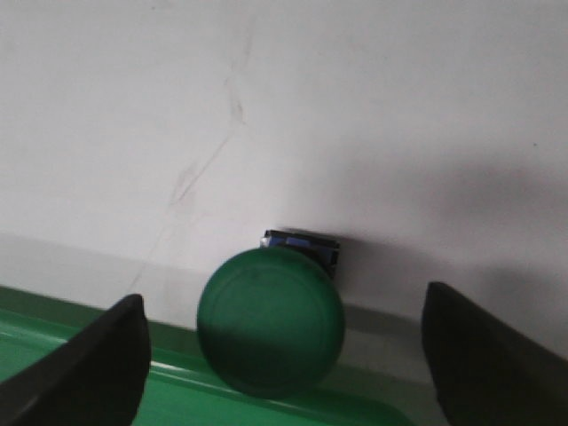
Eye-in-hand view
How far is the green button at pixel (271, 323) laterally from where the fingertips are, in centimetres?
left by 0.6 centimetres
